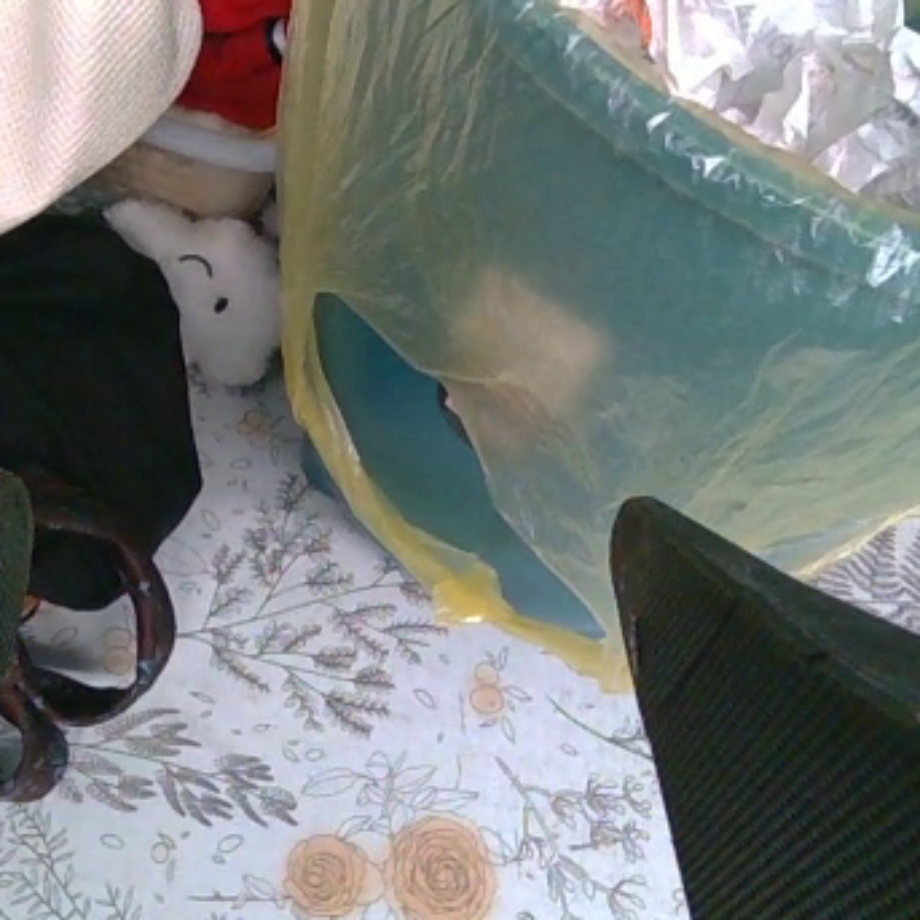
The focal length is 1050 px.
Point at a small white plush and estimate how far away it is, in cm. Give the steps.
Pixel: (218, 261)
Edges: (176, 209), (268, 367)
Apparent size = sqrt((268 - 176)**2 + (367 - 209)**2) = 183 px
Actual size ~ 7.3 cm
Depth = focal length * actual size / apparent size = 1050 * 7.3 / 183 = 41.9 cm
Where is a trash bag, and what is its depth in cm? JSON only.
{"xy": [572, 301], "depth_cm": 19.9}
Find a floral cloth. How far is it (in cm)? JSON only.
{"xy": [368, 811], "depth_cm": 36.7}
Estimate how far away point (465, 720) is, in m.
0.389
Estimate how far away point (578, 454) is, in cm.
22.3
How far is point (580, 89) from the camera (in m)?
0.170
